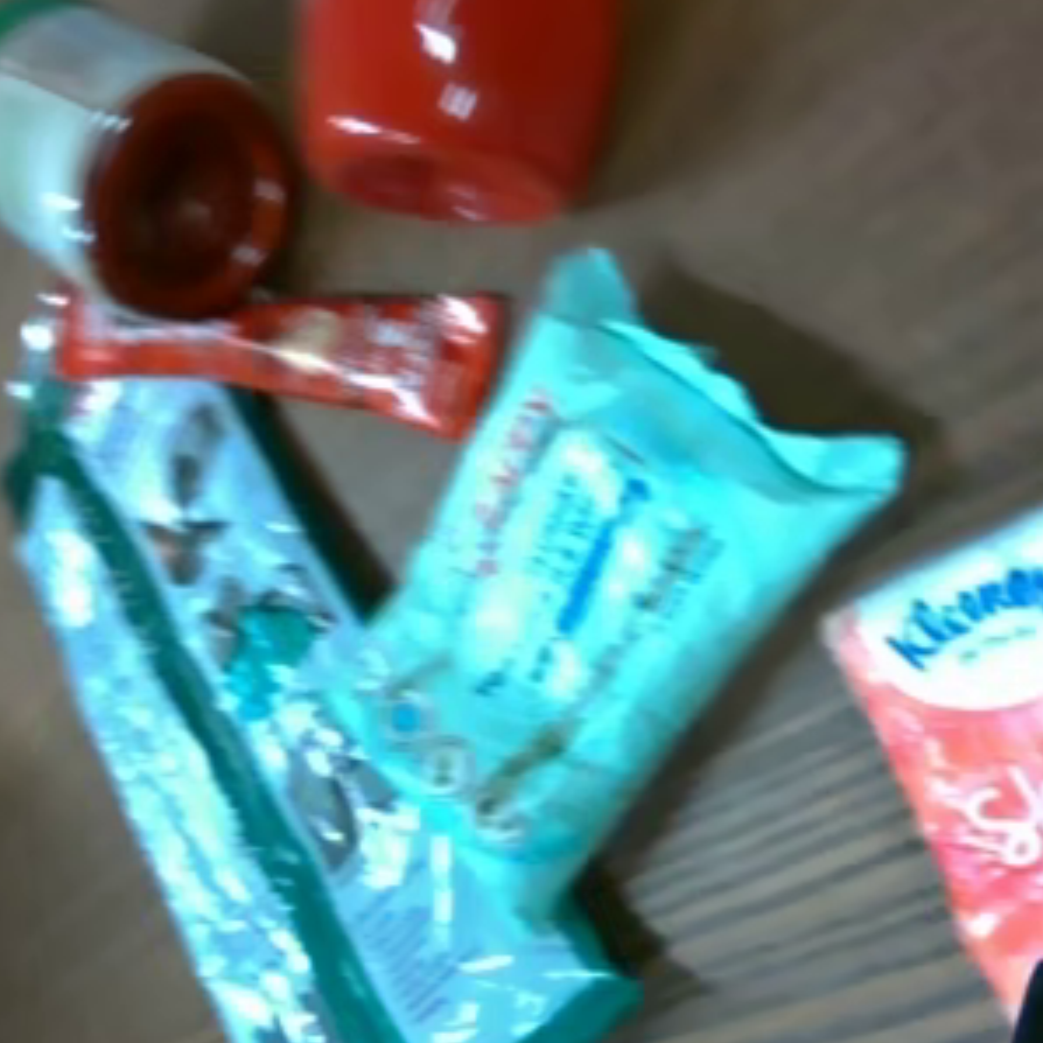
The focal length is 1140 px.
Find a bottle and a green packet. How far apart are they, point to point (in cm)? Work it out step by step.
Bottle: pixel (106, 131), depth ≈ 25.7 cm
Green packet: pixel (411, 1013), depth ≈ 27.4 cm
Difference in the image plane ≈ 21.8 cm
Depth difference = 27.4 − 25.7 = 1.7 cm
Total distance = √(difference in the image plane² + depth difference²) = √(21.8² + 1.7²) = 21.9 cm
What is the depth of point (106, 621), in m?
0.360
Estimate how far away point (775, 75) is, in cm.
21.2
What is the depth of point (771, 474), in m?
0.197
